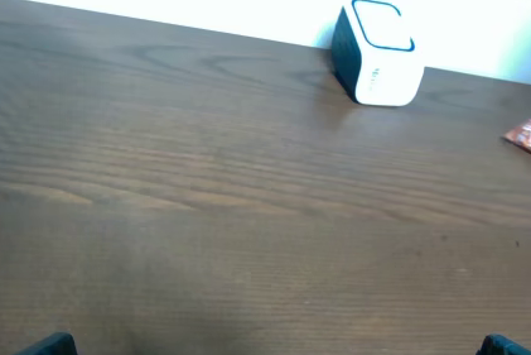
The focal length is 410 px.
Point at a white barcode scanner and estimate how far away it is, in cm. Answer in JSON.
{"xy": [379, 65], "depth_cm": 46.7}
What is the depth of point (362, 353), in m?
0.263
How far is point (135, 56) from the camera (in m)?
0.468
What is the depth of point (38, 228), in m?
0.276
